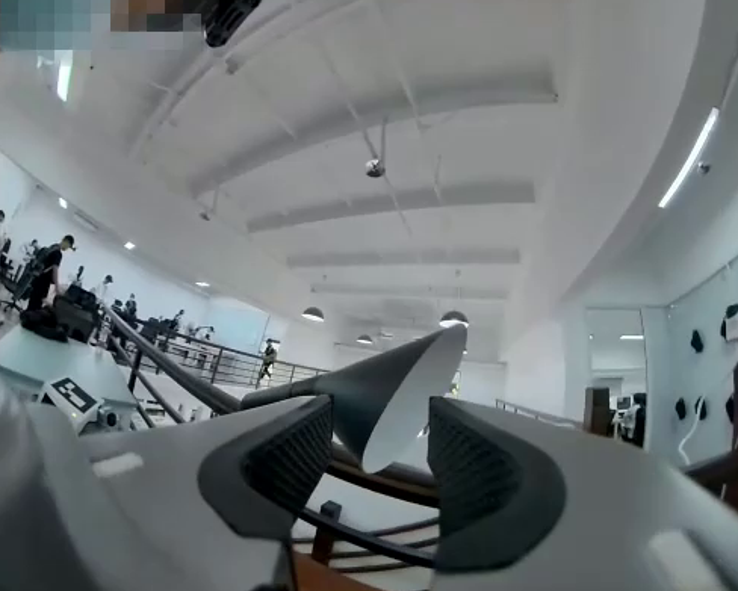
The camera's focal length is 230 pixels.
Prompt: Is the spot at pixel (400, 198) farther from the camera than the spot at pixel (277, 219), or is it the other way around?
Response: spot at pixel (277, 219)

Prompt: Is the spot at pixel (539, 180) farther from the camera than the spot at pixel (356, 206), or is it the other way around?
Response: spot at pixel (356, 206)

Prompt: Is the spot at pixel (177, 390) farther from the camera than the spot at pixel (424, 117), or is it the other way around?
Response: spot at pixel (177, 390)

Prompt: Depth reading at the spot at pixel (350, 79)? In meters, please.
Response: 1.85

